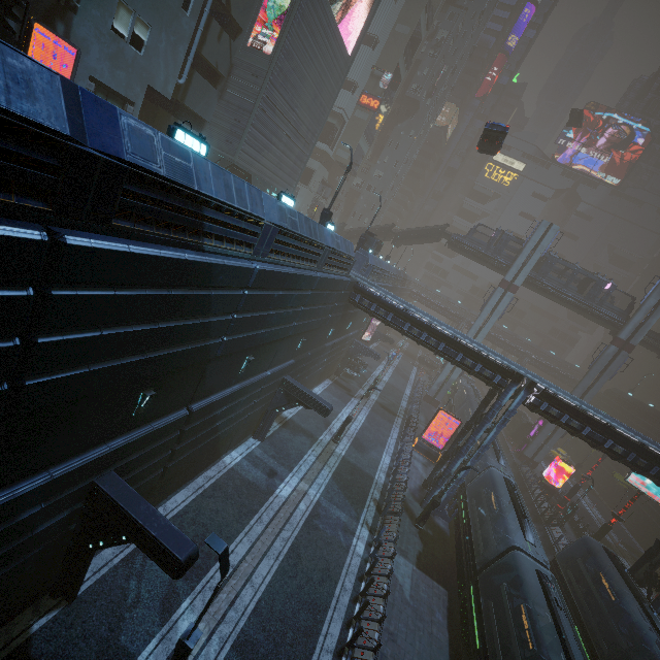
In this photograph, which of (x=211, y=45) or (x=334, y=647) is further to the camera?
(x=211, y=45)

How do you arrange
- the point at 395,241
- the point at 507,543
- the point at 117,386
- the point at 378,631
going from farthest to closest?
the point at 395,241, the point at 507,543, the point at 378,631, the point at 117,386

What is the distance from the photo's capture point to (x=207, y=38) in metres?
20.0

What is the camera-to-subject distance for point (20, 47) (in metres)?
11.5

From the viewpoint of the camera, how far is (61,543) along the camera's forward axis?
965 cm

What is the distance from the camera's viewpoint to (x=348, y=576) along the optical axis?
16.2 metres

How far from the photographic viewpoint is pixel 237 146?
22.7 meters

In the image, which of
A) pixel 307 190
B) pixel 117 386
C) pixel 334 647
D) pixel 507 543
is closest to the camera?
pixel 117 386

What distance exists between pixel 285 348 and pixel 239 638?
1216 cm

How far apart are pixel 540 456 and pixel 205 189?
163 ft

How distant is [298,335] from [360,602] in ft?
44.0

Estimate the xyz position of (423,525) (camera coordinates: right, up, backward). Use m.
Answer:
(6.12, -12.82, -21.66)

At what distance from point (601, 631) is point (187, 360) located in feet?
85.7

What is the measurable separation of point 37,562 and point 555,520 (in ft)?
126

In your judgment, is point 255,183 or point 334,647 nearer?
point 334,647

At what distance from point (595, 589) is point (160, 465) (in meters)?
24.8

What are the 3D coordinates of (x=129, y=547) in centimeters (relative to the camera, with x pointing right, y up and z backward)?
(-778, -842, -1280)

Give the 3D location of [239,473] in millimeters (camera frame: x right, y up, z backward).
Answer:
(-5110, -8147, -18688)

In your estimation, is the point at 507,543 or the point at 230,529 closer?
the point at 230,529

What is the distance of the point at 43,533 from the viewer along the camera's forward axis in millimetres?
8711

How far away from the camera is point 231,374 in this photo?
559 inches

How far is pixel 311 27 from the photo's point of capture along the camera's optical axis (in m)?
22.5

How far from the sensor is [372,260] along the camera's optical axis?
28500 millimetres
